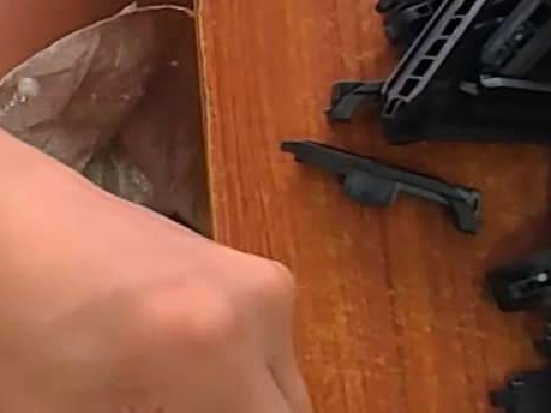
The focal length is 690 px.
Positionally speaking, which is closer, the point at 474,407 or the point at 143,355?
the point at 143,355

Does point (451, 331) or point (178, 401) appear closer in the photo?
point (178, 401)

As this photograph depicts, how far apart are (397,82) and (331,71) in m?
0.04

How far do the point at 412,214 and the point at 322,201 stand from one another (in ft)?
0.11

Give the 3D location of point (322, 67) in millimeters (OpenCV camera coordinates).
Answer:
(19, -56, 280)

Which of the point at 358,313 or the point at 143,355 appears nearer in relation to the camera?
the point at 143,355

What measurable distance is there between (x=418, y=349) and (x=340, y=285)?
36 millimetres

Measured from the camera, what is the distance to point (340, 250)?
26.2 cm

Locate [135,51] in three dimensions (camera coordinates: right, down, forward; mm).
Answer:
(-67, -74, 327)

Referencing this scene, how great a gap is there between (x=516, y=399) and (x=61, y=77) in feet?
0.73

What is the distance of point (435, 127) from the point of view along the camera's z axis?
0.851ft

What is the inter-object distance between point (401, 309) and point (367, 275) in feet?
0.06

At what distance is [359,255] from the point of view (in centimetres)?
26.2

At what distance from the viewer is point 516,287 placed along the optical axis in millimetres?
246

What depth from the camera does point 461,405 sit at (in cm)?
25.0

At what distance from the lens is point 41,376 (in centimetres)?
14.2

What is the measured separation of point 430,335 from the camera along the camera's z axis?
0.26 meters

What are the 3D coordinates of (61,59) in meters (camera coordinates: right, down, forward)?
(-0.093, -0.064, 0.299)

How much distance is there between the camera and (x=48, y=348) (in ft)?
0.46

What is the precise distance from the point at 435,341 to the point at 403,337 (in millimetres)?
11

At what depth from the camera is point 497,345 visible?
0.842 feet
